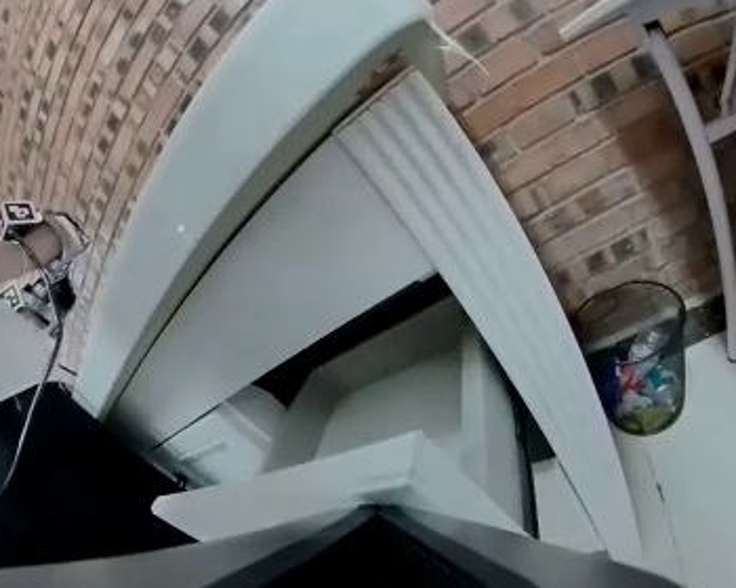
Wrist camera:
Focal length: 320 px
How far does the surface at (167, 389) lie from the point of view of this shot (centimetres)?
29.9 centimetres.
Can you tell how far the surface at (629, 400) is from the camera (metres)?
0.490 metres.
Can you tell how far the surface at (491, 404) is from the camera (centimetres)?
16.6 centimetres.
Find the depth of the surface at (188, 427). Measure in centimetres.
34.9 centimetres.
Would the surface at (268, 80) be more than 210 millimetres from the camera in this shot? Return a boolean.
False
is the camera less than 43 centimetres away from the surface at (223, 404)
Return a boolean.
True
